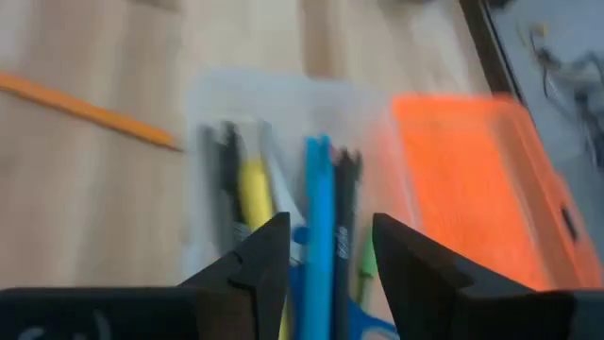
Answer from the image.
Operator: Benchmarked against the black pen at (349, 165), is the blue pen at (315, 327) farther or closer from the viewer's standpoint? Return JSON.
Robot: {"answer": "closer"}
Operator: How should the gripper move laterally to line up with the black pen at (349, 165): to the right or to the left? Return JSON.
Robot: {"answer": "right"}
Operator: With the black pen at (349, 165) as the fixed target, is the blue pen at (315, 327) moved down or up in the image? Return JSON.
Robot: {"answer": "up"}
